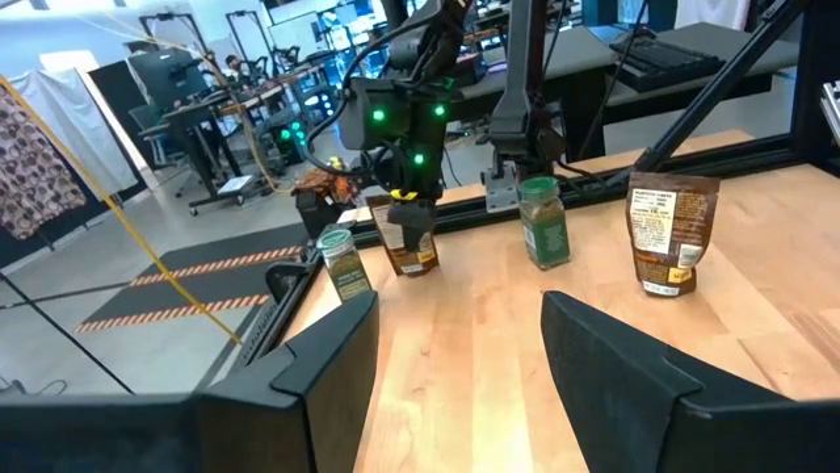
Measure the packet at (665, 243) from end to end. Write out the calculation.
Real size ≈ 12.1 cm
Endpoints: (658, 295), (675, 175)
Size in the image = sqrt((675 - 658)^2 + (295 - 175)^2) = 121 px
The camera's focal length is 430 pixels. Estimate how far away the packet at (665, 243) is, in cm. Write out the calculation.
Distance = focal length * real size / size in the image = 430 * 12.1 / 121 = 43.0 cm
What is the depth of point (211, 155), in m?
4.350
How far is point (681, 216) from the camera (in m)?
0.402
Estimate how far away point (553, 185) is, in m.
0.493
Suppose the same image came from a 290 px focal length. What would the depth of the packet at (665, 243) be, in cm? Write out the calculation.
Distance = focal length * real size / size in the image = 290 * 12.1 / 121 = 29.0 cm
